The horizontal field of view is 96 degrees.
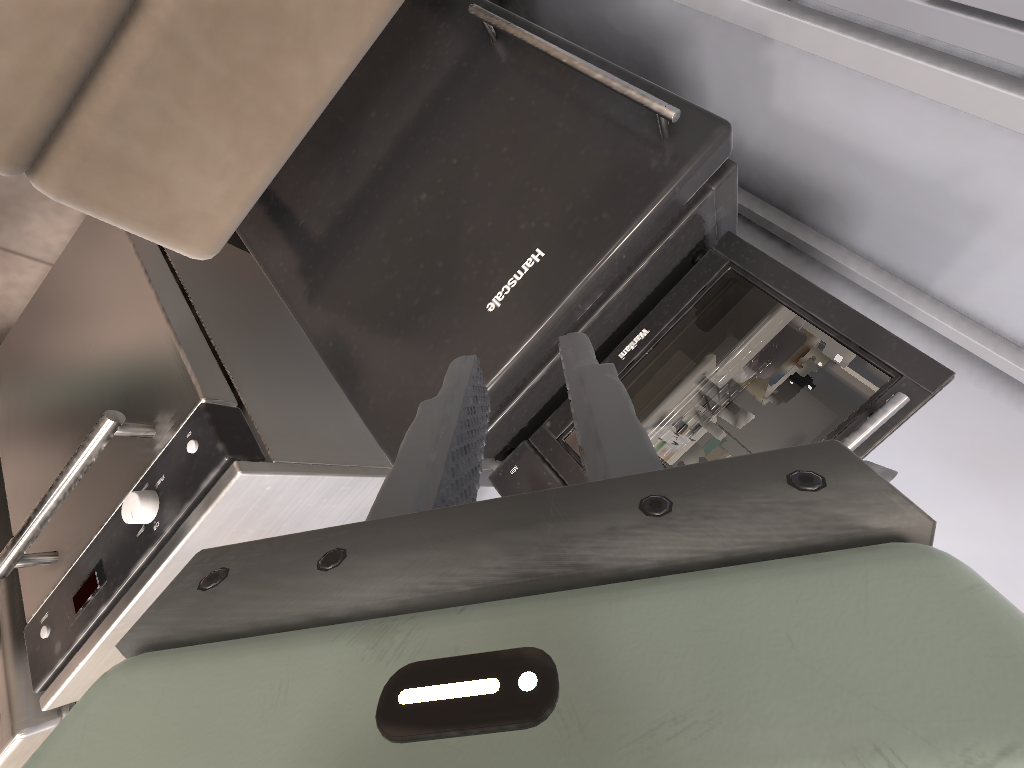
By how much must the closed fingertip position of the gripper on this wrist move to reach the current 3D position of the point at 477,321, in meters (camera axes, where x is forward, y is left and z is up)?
(0.346, 0.045, 0.067)

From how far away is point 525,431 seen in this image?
2.125ft

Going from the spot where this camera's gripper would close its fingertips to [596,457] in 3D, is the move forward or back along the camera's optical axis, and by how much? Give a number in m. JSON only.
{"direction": "back", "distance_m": 0.086}

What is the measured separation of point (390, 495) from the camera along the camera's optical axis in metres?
0.104

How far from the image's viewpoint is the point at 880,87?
0.477 meters

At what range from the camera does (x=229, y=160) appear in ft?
1.843

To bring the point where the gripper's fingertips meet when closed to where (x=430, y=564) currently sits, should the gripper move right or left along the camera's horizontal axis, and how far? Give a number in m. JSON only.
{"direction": "left", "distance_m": 0.016}

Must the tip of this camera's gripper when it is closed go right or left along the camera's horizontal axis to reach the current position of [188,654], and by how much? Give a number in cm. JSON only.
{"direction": "left", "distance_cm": 4.7}

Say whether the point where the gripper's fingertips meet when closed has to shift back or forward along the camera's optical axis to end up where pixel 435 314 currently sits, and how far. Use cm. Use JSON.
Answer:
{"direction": "forward", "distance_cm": 37.4}

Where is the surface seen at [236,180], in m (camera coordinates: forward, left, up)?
(0.581, 0.349, 0.257)

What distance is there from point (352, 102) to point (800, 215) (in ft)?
2.453

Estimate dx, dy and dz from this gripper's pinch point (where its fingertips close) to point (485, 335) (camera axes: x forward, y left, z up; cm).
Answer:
(33.7, 3.5, 5.0)

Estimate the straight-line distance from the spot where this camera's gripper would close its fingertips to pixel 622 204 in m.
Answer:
0.366

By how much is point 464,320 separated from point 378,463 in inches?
13.30

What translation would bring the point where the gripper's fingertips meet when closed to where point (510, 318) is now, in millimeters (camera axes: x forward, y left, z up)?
(328, 6, 68)

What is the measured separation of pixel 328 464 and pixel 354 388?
137 millimetres

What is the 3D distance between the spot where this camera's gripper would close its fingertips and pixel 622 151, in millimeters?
411

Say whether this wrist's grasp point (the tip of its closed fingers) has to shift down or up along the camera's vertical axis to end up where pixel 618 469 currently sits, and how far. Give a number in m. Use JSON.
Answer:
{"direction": "down", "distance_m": 0.022}

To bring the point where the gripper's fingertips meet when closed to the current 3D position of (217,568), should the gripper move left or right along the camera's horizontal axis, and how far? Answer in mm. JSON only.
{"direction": "left", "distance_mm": 54}

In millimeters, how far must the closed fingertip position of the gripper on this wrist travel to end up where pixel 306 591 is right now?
128
